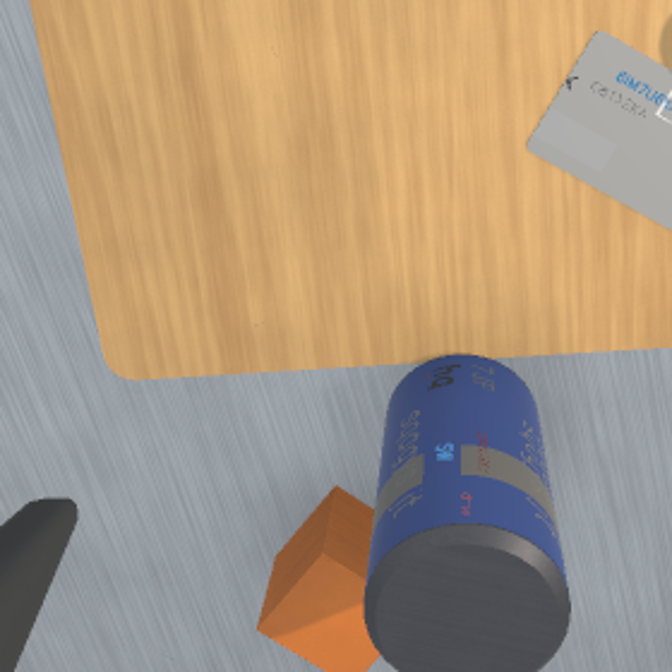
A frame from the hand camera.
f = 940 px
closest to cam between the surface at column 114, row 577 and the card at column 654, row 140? the card at column 654, row 140
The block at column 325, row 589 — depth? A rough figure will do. 40 centimetres
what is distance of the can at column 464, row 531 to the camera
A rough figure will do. 30 centimetres
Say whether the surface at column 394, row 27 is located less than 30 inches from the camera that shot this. yep
